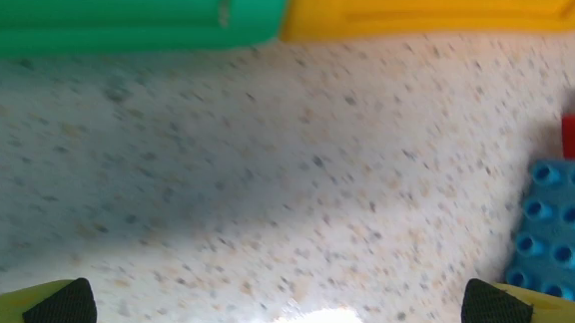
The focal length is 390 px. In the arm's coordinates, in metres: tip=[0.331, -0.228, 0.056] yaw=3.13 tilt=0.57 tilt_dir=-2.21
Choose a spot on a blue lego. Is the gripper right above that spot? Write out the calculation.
Blue lego: pixel (551, 264)
Where the gripper would land: (234, 256)
Gap right in the picture ≈ 0.128 m
Gap up in the picture ≈ -0.011 m
Picture right, in the arm's axes = (cos(yaw), sin(yaw)) = (cos(3.13), sin(3.13)) = (-1.000, 0.012)
Picture up, in the arm's axes = (-sin(yaw), cos(yaw)) = (-0.012, -1.000)
Move = gap right × picture right + gap up × picture up = 0.128 × (-1.000, 0.012) + (-0.011) × (-0.012, -1.000) = (-0.128, 0.013) m
New position = tip + move = (0.331, -0.228) + (-0.128, 0.013) = (0.203, -0.215) m
Length of the move = √((-0.128)² + 0.013²) = 0.129 m
Lined up (within 0.02 m)? 0.129 ≥ 0.02, so no
